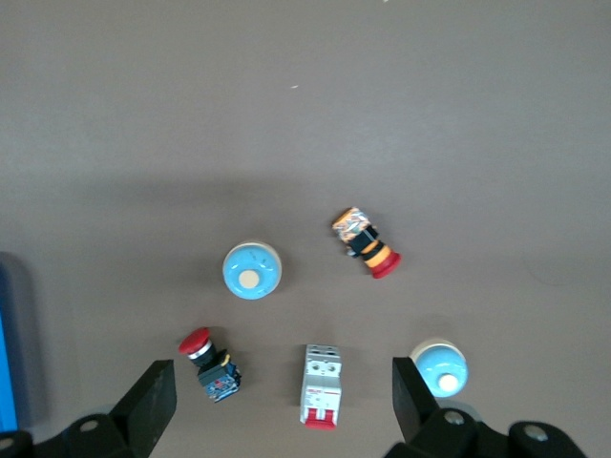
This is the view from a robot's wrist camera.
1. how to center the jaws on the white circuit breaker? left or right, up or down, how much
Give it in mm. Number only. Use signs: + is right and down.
[+27, +129]
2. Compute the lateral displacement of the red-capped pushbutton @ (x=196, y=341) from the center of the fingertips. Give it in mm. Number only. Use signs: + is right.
-110
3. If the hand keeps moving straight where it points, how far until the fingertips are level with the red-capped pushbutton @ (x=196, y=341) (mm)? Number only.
233
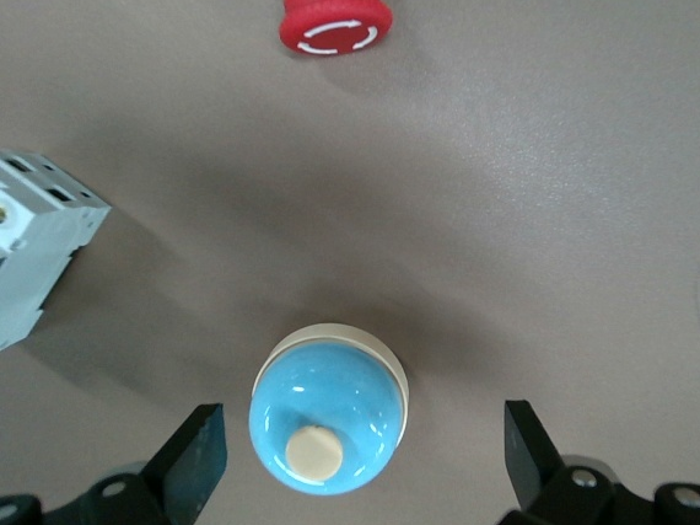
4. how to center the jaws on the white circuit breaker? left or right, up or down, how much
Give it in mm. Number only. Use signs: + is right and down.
[-106, -67]
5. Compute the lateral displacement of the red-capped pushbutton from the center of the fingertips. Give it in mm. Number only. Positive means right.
-7
